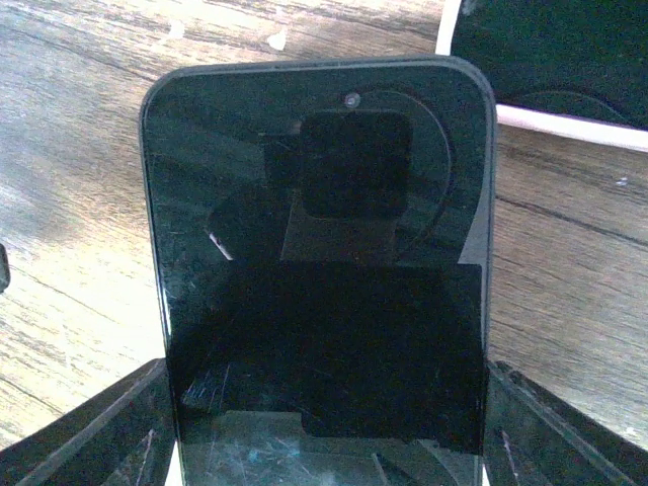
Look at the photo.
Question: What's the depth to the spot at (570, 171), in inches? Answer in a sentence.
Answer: I'd say 3.8 inches.

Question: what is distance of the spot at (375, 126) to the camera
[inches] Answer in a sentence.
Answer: The depth is 3.0 inches.

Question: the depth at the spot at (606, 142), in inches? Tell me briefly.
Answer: 3.4 inches, roughly.

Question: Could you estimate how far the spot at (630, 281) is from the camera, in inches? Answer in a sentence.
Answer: I'd say 3.9 inches.

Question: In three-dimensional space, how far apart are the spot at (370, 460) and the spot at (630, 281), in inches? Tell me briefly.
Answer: 3.1 inches or so.

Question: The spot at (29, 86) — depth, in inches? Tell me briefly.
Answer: About 5.4 inches from the camera.

